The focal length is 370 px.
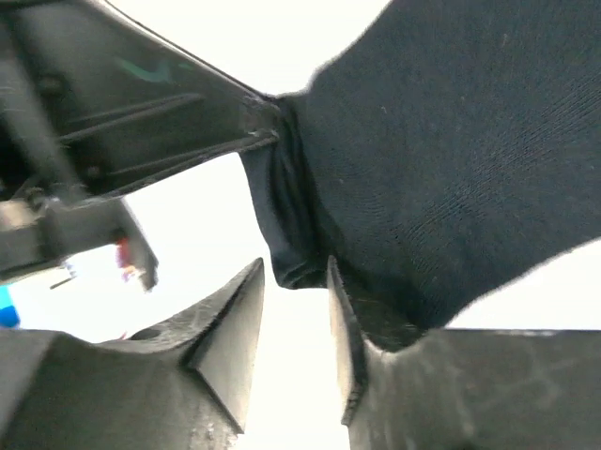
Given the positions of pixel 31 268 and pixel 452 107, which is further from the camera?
pixel 31 268

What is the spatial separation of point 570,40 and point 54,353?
0.107 metres

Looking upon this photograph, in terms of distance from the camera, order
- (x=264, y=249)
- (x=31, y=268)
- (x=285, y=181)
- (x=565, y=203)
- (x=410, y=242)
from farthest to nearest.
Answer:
(x=31, y=268) > (x=264, y=249) > (x=285, y=181) > (x=410, y=242) > (x=565, y=203)

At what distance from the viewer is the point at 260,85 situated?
0.171 m

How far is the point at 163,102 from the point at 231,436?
0.362 feet

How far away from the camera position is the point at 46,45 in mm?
112

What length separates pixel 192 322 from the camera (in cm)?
8.3

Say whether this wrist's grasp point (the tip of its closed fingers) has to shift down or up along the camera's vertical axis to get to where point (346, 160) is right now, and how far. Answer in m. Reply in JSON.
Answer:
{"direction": "up", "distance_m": 0.041}

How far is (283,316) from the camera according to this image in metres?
0.216

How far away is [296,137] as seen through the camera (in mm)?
152

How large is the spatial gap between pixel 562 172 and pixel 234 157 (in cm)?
15.9

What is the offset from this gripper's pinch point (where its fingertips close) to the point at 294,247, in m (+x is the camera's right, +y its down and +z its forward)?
(0.000, -0.008, 0.006)

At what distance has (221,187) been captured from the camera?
0.750 feet

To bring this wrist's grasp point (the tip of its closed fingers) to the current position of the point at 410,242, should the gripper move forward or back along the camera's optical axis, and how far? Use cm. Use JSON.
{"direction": "back", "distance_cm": 2.7}

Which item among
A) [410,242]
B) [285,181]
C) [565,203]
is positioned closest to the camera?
[565,203]

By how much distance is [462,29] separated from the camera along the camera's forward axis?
0.309 ft

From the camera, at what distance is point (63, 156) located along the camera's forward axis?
118mm

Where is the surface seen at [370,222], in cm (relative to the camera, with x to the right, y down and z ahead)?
(2.3, 0.0, 13.4)

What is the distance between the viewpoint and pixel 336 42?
13.2cm

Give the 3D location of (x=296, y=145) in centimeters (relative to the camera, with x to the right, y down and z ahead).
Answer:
(-0.5, -3.2, 15.3)

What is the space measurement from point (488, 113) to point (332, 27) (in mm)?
67

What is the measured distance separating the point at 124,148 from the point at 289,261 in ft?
0.251

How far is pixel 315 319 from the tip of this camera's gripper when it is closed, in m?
0.053

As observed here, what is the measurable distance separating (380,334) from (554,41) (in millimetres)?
76

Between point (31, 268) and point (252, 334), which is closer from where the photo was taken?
point (252, 334)

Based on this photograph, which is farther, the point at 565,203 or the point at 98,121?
the point at 98,121

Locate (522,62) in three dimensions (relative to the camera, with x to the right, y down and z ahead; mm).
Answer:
(51, -38, 87)
